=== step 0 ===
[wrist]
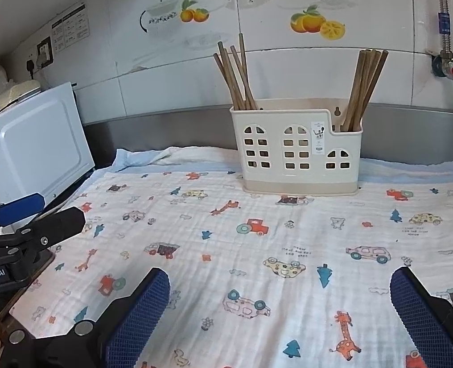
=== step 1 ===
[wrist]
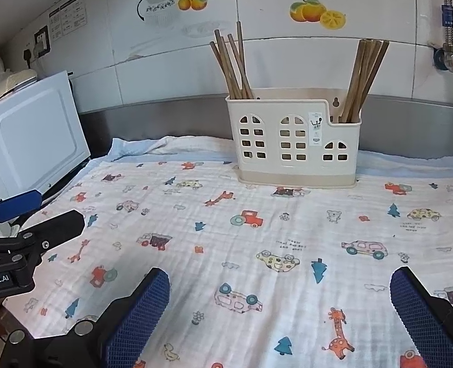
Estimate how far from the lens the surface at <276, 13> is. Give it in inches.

16.9 in

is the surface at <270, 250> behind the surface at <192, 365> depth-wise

Yes

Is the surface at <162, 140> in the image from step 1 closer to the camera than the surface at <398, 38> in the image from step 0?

No

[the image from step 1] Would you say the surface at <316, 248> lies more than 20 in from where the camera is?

No

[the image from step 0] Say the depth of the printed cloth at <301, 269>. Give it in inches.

11.7 in

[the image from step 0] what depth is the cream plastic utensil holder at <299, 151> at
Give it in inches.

15.4 in

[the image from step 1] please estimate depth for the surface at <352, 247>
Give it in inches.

11.6 in

